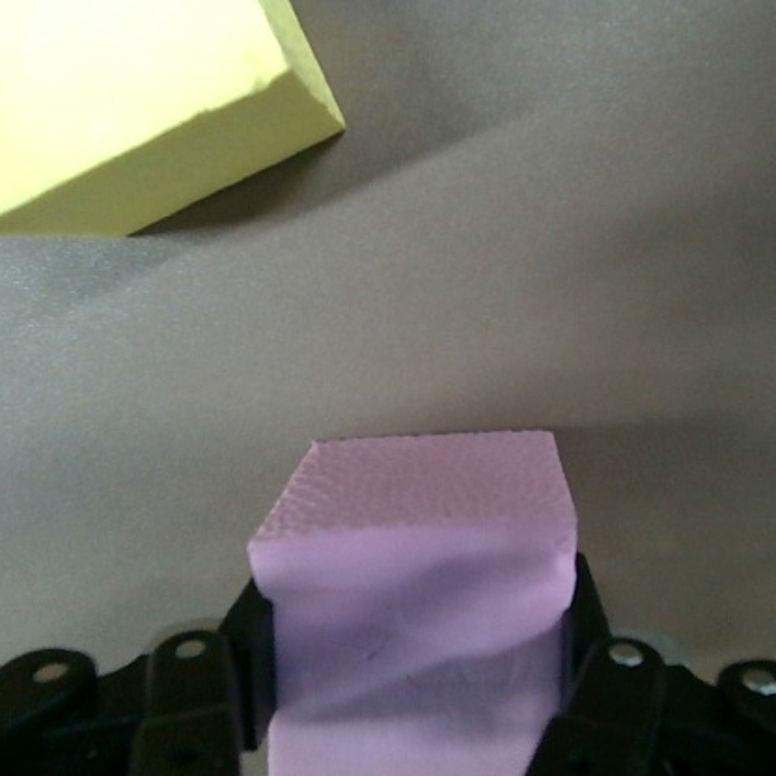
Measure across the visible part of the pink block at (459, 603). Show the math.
Physical size ≈ 5.3 cm
Endpoints: (275, 603), (568, 603)
Apparent size = 568 - 275 = 293 px
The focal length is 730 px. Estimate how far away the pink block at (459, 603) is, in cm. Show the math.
Depth = focal length · physical size / apparent size = 730 · 5.3 / 293 = 13.2 cm
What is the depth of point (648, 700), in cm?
10.2
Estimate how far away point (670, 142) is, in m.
0.17
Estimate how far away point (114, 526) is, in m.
0.19
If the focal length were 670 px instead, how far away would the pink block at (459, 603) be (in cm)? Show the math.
Depth = focal length · physical size / apparent size = 670 · 5.3 / 293 = 12.1 cm
